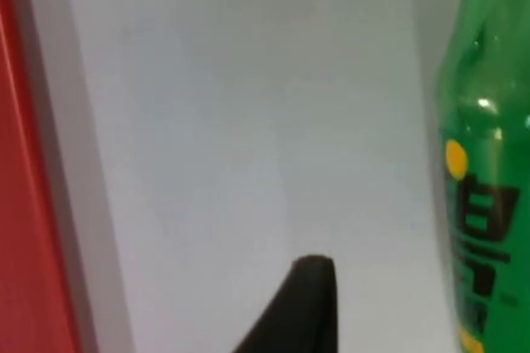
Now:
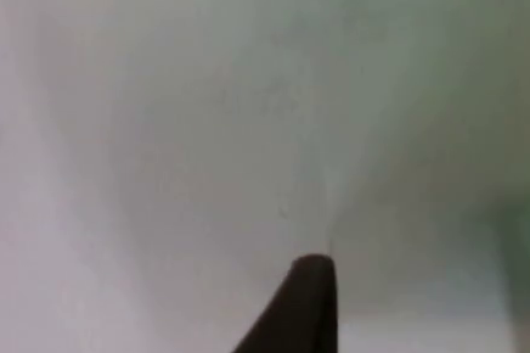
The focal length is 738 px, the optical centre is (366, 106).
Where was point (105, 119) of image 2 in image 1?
[209, 15]
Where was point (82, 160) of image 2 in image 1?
[194, 38]
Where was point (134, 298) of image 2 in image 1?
[215, 122]
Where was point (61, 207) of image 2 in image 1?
[179, 65]
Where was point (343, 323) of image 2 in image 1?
[334, 143]
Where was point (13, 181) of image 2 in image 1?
[153, 48]
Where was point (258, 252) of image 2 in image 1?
[289, 98]
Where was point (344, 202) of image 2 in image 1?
[340, 72]
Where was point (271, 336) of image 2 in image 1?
on the gripper
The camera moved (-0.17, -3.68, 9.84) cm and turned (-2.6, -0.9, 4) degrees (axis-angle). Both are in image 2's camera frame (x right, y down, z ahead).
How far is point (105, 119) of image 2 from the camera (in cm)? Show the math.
Match in image 1: (209, 15)
Lens distortion: small
With the camera's turn undone = (209, 15) rotated by (2.6, 0.9, -4) degrees = (213, -8)
Disparity in y = -8 − 119 = -127 px
Pixels from centre = -8 − 106 = -114 px
Depth = (focal length × move down − pixels from centre × move ahead) / disparity = (738 × (-3.68) − (-114) × 9.84) / (-127) = (-2715.84 − (-1121.76)) / (-127) = -1594.08 / (-127) = 12.6 cm
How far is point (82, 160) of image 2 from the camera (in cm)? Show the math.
Match in image 1: (194, 38)
Lens distortion: small
With the camera's turn undone = (194, 38) rotated by (2.6, 0.9, -4) degrees = (200, 16)
Disparity in y = 16 − 160 = -144 px
Pixels from centre = 16 − 106 = -90 px
Depth = (focal length × move down − pixels from centre × move ahead) / disparity = (738 × (-3.68) − (-90) × 9.84) / (-144) = (-2715.84 − (-885.6)) / (-144) = -1830.24 / (-144) = 12.7 cm
